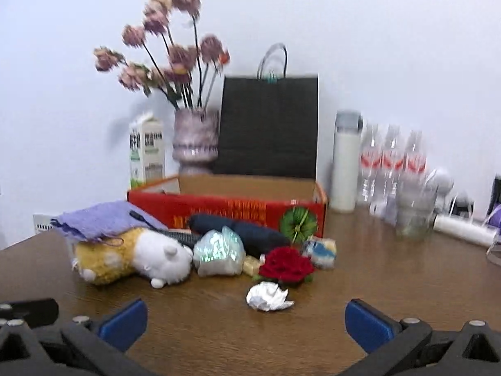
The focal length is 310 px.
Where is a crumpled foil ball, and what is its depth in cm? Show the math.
Location: (269, 297)
Edges: (245, 296), (287, 296)
Span in the image = 287 - 245 = 42 px
Real span ~ 4.1 cm
Distance from the camera = focal length * real span / span in the image = 310 * 4.1 / 42 = 30.3 cm
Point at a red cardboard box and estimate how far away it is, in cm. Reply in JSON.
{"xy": [230, 208], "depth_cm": 46.5}
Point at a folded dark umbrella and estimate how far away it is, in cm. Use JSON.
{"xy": [242, 233], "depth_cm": 39.6}
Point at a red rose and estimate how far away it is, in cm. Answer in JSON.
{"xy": [285, 265], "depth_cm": 33.3}
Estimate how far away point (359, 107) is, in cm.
75.1
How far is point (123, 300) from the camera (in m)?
0.30
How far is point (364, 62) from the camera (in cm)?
70.9
